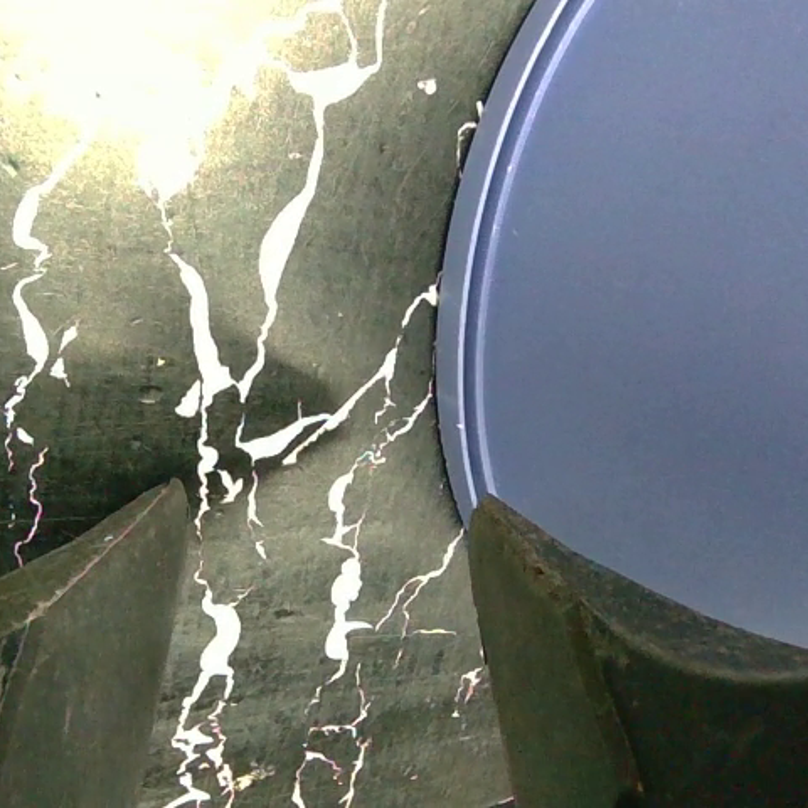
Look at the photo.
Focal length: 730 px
(1) Is the blue container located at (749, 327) left or right of the robot hand?
Solution: right
